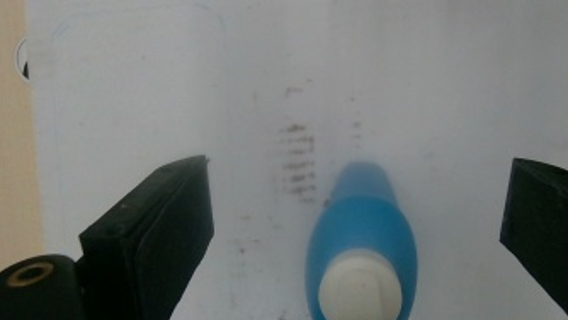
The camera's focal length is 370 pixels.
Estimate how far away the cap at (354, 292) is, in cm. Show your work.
True span ≈ 3.2 cm
Edges: (318, 292), (402, 292)
Span in the image = 402 - 318 = 84 px
Distance = focal length × true span / span in the image = 370 × 3.2 / 84 = 14.1 cm
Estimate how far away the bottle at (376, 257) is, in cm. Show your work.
True span ≈ 5.1 cm
Edges: (306, 252), (416, 261)
Span in the image = √((416 - 306)² + (261 - 252)²) = 110 px
Distance = focal length × true span / span in the image = 370 × 5.1 / 110 = 17.2 cm
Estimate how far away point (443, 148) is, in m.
0.320
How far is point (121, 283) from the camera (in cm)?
6.3
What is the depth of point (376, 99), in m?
0.324
